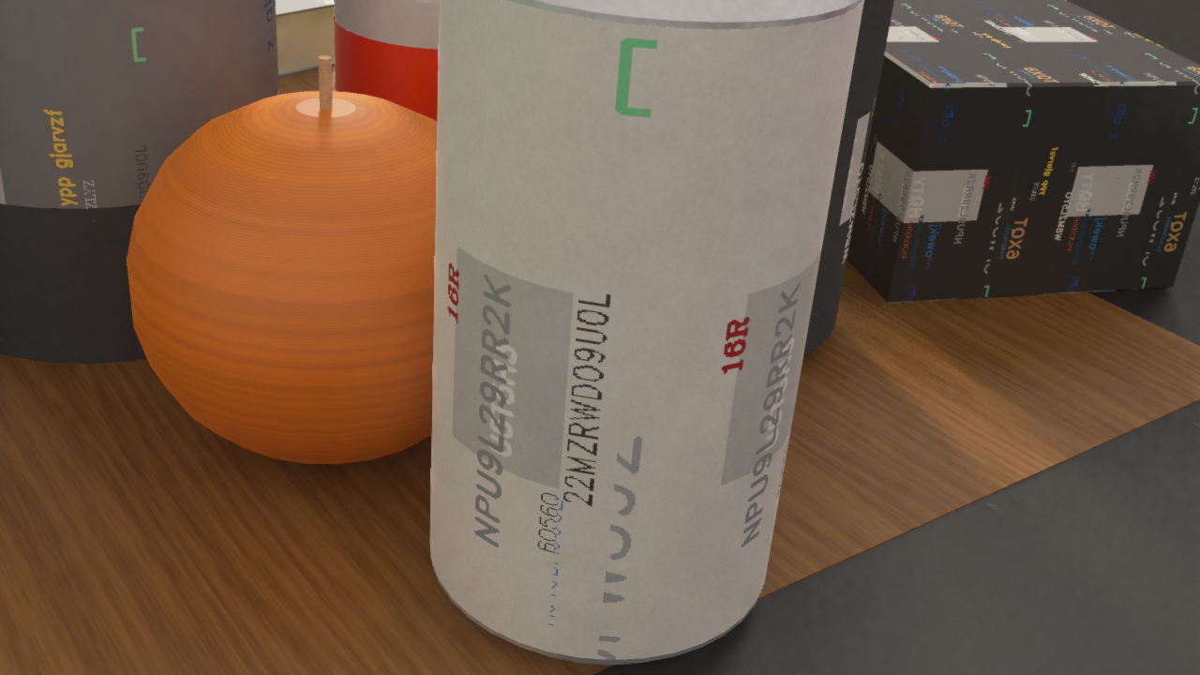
Say the depth of pixel [385, 465].
0.288 metres or so.

Pixel [695, 162] and pixel [385, 465]: distance?
That's roughly 0.127 metres.

Estimate the camera's range to pixel [323, 48].
Roughly 0.523 metres from the viewpoint.

From the viewpoint of this shot, is pixel [82, 21] under 0.5 metres away?
Yep.

depth from camera for pixel [116, 77]
Approximately 0.286 metres.

I need the actual distance from pixel [323, 48] to pixel [116, 77], not the on-screen one.
0.244 metres or so.

Okay, pixel [629, 502] versus pixel [343, 417]: which one's closer to the camera?
It's pixel [629, 502].

Along the viewing direction, how far away is pixel [695, 162]?
It's roughly 0.188 metres from the lens.

